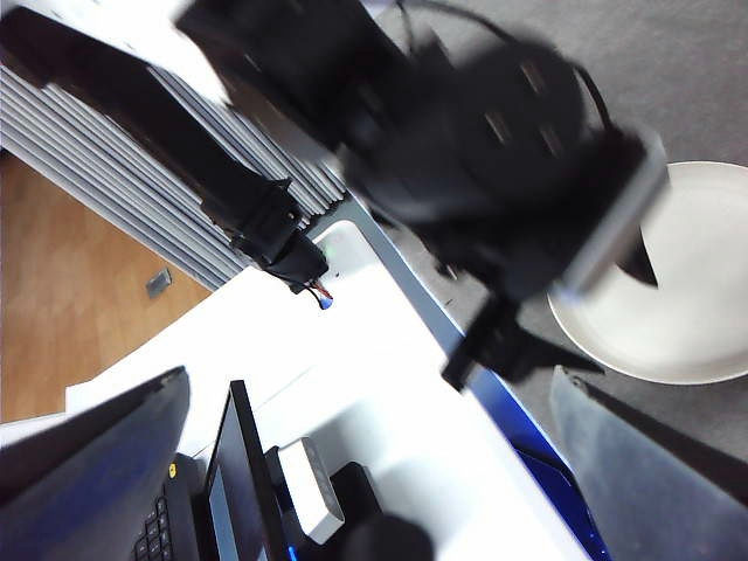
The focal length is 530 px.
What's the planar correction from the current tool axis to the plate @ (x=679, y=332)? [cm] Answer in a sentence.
To center the plate @ (x=679, y=332) on the tool axis, the gripper moves 23.0 cm right and 11.5 cm down.
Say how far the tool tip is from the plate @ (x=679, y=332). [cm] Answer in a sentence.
From the end effector fingertips to the plate @ (x=679, y=332) it is 35.9 cm.
